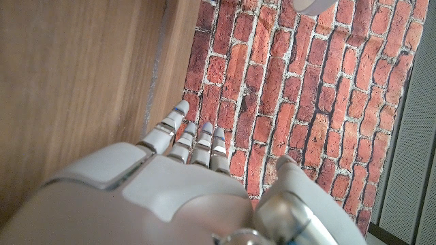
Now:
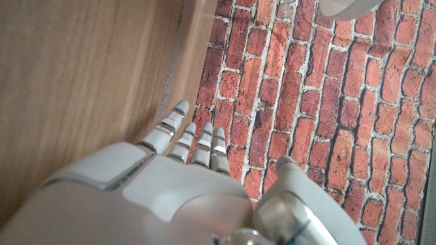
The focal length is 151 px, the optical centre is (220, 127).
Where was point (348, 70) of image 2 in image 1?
[327, 58]
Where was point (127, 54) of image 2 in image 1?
[118, 42]
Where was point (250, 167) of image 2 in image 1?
[236, 148]
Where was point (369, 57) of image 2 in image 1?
[347, 46]
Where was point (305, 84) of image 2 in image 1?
[288, 71]
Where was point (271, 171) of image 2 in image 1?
[255, 152]
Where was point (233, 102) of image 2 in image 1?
[220, 87]
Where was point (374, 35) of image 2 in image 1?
[352, 25]
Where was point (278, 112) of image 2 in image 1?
[262, 97]
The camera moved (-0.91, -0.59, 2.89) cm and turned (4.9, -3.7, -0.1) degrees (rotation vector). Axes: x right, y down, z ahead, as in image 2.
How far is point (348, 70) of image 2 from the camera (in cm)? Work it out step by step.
Same point in image 1: (327, 58)
Lens distortion: small, but non-square pixels can throw off triangulation
Estimated depth ≈ 52.6 cm
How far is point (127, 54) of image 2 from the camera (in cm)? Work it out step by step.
Same point in image 1: (118, 42)
Lens distortion: small, but non-square pixels can throw off triangulation
Estimated depth ≈ 13.1 cm
